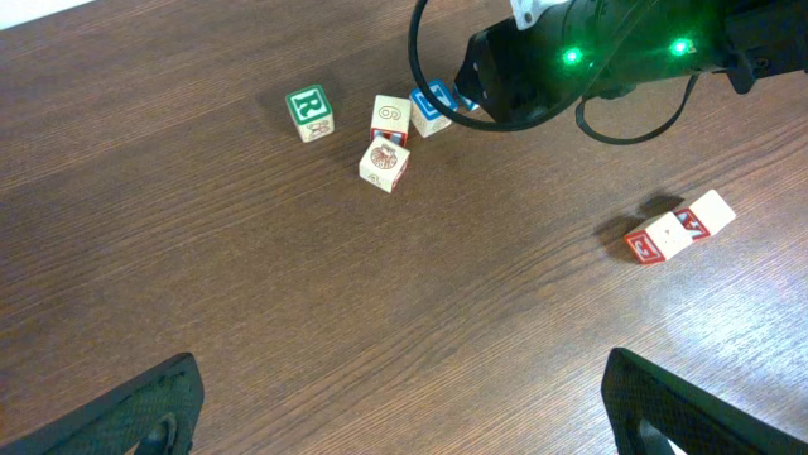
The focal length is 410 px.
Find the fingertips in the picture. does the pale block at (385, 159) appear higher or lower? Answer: higher
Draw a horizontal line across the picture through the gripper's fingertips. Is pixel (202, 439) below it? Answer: yes
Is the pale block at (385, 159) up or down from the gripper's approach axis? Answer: down
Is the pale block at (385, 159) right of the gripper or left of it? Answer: left
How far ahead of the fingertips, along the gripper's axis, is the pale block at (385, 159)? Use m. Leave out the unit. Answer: 0.243
